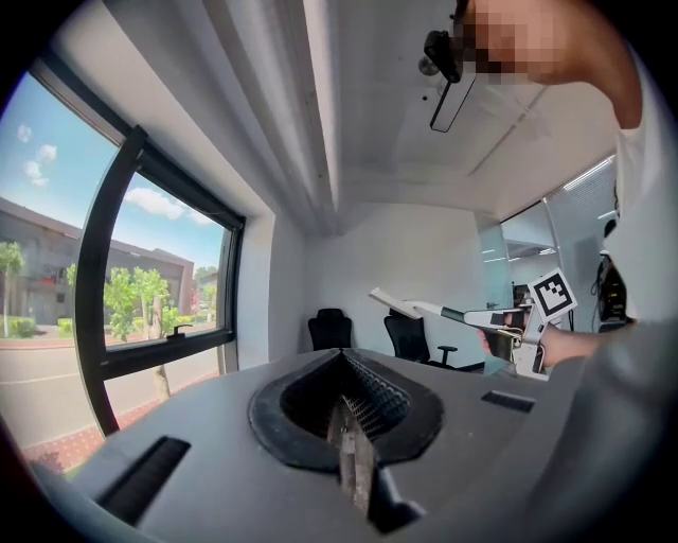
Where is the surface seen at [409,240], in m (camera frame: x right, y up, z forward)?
(0.942, 0.418, 2.111)

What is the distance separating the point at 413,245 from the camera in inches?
82.44

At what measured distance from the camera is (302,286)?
2016mm

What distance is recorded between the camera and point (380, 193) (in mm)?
2294

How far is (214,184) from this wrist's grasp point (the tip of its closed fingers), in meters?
1.105

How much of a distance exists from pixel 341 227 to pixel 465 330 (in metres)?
2.200

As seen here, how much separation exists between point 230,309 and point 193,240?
0.540 meters

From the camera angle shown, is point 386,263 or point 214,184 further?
point 386,263

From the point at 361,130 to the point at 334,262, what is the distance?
1.854 metres

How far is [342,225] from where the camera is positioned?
1.923 metres

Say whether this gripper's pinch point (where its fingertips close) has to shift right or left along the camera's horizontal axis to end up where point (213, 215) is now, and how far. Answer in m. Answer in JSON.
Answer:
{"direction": "left", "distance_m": 0.831}

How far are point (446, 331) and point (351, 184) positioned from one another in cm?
256.0

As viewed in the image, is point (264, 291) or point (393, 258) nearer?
point (264, 291)

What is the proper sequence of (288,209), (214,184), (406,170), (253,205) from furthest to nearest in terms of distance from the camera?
(406,170), (288,209), (253,205), (214,184)

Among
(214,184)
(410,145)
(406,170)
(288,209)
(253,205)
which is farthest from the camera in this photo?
(406,170)

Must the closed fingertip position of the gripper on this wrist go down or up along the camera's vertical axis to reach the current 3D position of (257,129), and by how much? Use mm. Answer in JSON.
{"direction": "up", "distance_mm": 817}

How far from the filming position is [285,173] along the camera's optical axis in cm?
102.2

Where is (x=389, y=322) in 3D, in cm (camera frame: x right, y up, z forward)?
(55.8, -61.9, 178.6)

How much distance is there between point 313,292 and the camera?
205.5 centimetres

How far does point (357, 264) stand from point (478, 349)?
2.164 m

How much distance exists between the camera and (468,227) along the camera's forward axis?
209.6cm

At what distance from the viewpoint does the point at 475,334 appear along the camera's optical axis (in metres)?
1.794

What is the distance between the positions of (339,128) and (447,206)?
2345 mm

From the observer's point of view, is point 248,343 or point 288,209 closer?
point 248,343

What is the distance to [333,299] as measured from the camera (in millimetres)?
2033

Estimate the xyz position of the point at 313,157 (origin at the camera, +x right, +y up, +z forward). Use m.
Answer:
(-0.188, 0.742, 0.919)

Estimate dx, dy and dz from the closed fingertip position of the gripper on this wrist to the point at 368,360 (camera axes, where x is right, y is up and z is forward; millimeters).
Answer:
(8, -2, -20)
